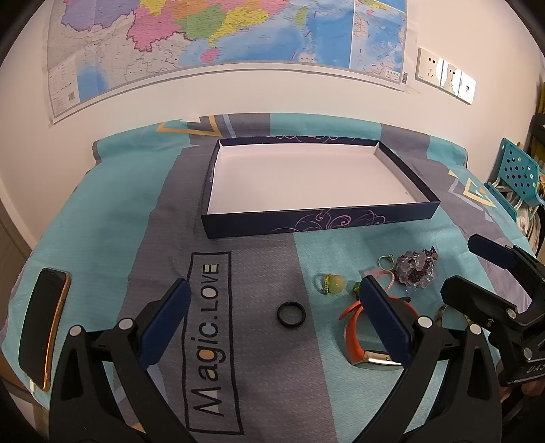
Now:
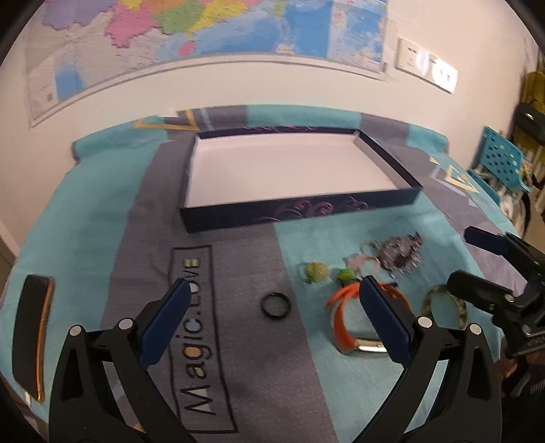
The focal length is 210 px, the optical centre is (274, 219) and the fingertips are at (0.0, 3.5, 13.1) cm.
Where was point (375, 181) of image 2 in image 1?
[394, 194]
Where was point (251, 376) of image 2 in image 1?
[262, 380]
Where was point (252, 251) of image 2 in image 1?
[271, 260]
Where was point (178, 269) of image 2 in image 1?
[197, 274]
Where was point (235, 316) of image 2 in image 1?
[250, 322]
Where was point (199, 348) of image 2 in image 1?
[213, 351]
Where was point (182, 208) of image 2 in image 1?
[203, 214]
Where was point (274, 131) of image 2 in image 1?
[295, 140]
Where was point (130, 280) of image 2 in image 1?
[147, 282]
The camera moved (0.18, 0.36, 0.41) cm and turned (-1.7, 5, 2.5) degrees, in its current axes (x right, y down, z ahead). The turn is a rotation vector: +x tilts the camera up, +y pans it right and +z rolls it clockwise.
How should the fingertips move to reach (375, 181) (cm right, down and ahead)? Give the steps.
Same point in image 1: (394, 194)
Lens distortion: too large to triangulate
Estimated depth: about 27.9 cm
Right of the camera: about 14.9 cm
Down from the camera: about -5.6 cm
From the fingertips = (right, down, depth) - fingertips = (14.9, -5.6, 27.9) - (0.0, 3.5, 13.1) = (14.9, -9.1, 14.8) cm
Between the fingers? no
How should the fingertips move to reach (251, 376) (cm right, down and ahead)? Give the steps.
Same point in image 1: (262, 380)
Lens distortion: too large to triangulate
Estimated depth: about 11.1 cm
Right of the camera: about -1.5 cm
Down from the camera: about 10.5 cm
From the fingertips = (right, down, depth) - fingertips = (-1.5, 10.5, 11.1) - (0.0, 3.5, 13.1) = (-1.5, 7.0, -2.0) cm
Between the fingers? no
